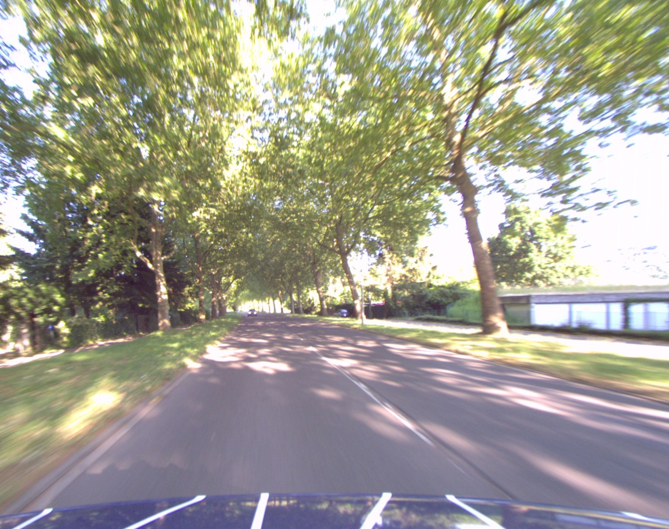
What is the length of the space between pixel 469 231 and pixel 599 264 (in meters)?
44.5

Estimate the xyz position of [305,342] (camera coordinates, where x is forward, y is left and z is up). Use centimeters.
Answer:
(1545, 136, -341)

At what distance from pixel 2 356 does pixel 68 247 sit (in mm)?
10172

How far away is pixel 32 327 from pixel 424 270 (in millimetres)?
34154

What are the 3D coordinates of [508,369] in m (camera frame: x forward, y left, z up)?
(8.91, -3.84, -2.44)

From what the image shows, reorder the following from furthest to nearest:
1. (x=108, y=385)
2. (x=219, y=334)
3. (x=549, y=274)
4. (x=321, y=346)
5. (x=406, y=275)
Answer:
1. (x=549, y=274)
2. (x=406, y=275)
3. (x=219, y=334)
4. (x=321, y=346)
5. (x=108, y=385)

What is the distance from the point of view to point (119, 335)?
81.9ft

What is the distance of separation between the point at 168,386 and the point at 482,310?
37.7 feet

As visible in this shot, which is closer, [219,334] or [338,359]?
[338,359]

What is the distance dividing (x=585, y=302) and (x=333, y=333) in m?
20.4

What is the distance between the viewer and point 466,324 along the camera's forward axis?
2716 centimetres

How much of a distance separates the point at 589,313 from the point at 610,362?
23.5 meters

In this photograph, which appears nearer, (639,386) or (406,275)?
(639,386)

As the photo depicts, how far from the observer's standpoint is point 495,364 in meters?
9.49

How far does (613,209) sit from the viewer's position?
10.6 meters

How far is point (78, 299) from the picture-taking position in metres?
21.8

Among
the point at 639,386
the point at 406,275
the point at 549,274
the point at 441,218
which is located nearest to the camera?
the point at 639,386

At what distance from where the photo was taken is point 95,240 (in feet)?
67.1

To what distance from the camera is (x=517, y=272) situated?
2215 inches

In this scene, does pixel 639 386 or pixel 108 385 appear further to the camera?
pixel 639 386

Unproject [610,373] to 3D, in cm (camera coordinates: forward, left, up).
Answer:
(774, -507, -213)

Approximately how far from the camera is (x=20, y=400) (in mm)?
4783

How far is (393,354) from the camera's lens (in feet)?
37.7
